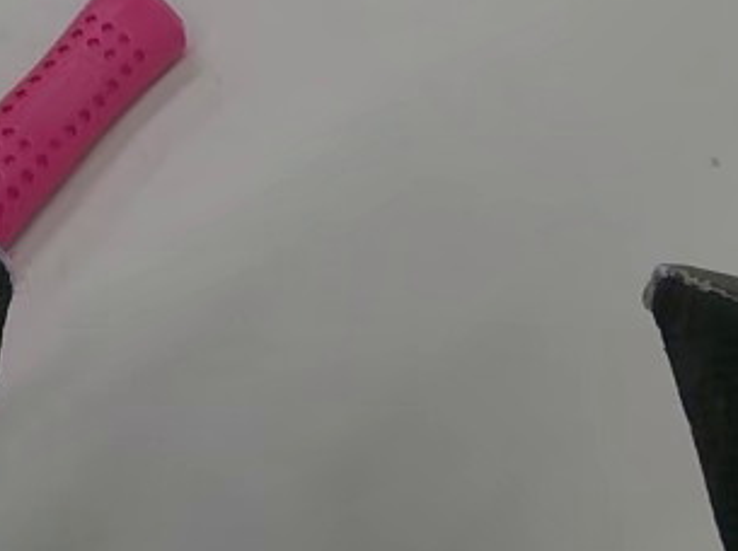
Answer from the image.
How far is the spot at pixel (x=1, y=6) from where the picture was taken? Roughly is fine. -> 21 cm
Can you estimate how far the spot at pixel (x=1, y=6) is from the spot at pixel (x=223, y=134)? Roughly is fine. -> 6 cm
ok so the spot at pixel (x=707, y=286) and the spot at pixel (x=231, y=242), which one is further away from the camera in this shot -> The spot at pixel (x=231, y=242)
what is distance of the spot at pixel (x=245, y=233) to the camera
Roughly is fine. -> 20 cm
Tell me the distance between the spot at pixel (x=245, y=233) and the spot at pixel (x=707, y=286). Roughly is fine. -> 12 cm
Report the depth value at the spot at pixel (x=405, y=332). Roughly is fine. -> 18 cm
